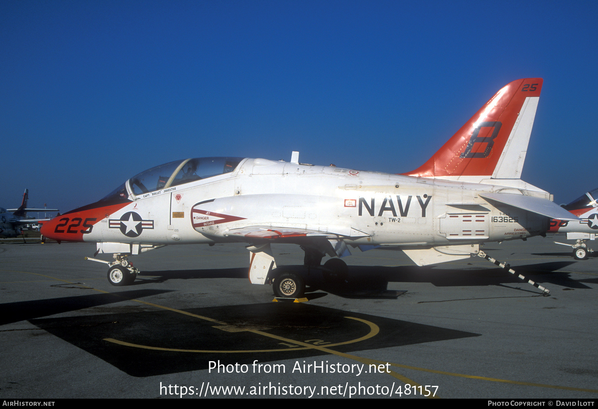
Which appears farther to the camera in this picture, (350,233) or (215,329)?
(350,233)

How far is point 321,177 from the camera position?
36.8 ft

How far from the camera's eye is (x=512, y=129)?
37.4ft

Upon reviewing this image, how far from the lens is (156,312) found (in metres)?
8.80

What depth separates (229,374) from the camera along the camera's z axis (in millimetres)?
5137

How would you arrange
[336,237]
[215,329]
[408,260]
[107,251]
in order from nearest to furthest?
[215,329]
[336,237]
[107,251]
[408,260]

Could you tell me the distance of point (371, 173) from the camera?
11.4m

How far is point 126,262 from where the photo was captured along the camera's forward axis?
1263cm

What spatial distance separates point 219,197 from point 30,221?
37247 mm

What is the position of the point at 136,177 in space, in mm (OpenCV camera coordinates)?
(-4860, -793, 12609)

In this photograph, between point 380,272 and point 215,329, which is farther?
point 380,272

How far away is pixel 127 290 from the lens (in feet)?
38.5

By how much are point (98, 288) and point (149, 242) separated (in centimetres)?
189

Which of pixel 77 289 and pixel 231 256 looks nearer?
pixel 77 289

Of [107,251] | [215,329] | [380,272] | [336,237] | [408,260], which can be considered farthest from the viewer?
[408,260]

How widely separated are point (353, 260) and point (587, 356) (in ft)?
47.8

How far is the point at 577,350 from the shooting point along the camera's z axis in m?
6.07

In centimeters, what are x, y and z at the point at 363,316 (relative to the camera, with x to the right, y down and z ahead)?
(129, 223, 841)

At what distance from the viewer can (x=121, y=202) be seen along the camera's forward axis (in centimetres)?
1233

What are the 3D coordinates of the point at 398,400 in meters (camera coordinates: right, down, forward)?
(1.05, 2.06, 4.41)

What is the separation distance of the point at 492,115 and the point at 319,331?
8026 mm

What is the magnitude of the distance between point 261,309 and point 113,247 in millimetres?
5820

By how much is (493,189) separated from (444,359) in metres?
6.57
